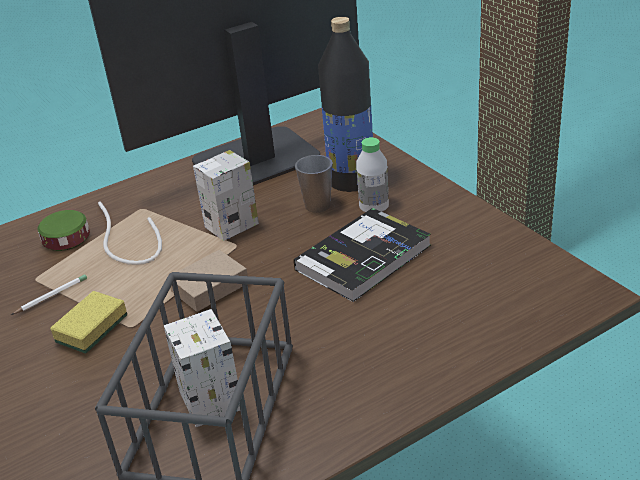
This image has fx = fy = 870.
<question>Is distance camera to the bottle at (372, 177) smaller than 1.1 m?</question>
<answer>nope</answer>
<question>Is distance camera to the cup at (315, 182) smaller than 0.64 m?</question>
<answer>nope</answer>
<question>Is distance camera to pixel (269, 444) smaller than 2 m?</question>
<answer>yep</answer>
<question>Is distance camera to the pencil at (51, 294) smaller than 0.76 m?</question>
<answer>nope</answer>
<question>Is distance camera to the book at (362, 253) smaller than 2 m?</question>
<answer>yep</answer>
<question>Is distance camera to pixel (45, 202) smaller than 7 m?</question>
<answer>yep</answer>
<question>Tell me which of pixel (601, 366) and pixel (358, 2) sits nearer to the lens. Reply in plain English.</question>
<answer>Pixel (601, 366) is nearer the lens.</answer>
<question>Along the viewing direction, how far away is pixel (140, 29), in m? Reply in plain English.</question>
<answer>Maybe 1.46 m.</answer>
